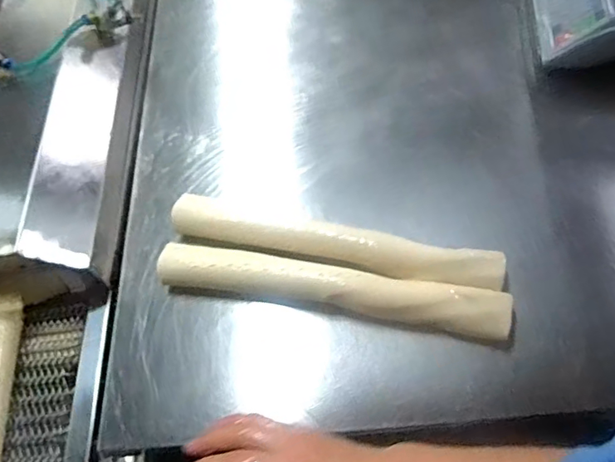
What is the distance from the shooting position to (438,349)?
547 millimetres

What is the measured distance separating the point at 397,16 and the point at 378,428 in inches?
23.06

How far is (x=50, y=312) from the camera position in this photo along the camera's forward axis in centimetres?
62.2

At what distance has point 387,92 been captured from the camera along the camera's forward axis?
28.82 inches

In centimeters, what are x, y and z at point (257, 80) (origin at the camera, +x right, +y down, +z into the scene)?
(-7.2, -22.2, 78.3)

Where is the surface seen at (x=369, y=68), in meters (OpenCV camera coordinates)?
(0.091, -0.233, 0.752)

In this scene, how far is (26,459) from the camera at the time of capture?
0.547 m

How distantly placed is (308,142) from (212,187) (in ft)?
0.464

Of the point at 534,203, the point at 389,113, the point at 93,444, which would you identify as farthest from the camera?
the point at 389,113

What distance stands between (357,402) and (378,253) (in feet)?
0.532

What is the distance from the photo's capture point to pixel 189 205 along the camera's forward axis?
619 mm

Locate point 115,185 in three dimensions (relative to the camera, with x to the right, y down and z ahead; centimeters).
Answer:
(-23.4, -5.5, 66.1)

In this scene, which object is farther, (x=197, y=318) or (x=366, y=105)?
(x=366, y=105)

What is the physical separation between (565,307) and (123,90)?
613mm

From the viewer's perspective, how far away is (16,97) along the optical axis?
2.178ft

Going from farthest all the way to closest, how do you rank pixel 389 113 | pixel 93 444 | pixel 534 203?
1. pixel 389 113
2. pixel 534 203
3. pixel 93 444

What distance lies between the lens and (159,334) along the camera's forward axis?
588mm

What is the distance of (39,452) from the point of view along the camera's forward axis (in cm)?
54.9

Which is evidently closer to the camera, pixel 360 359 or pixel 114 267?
pixel 360 359

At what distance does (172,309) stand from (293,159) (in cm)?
24.8

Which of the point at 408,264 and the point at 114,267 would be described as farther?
the point at 114,267

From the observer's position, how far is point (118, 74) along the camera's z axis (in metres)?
0.715

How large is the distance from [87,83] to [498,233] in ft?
1.778
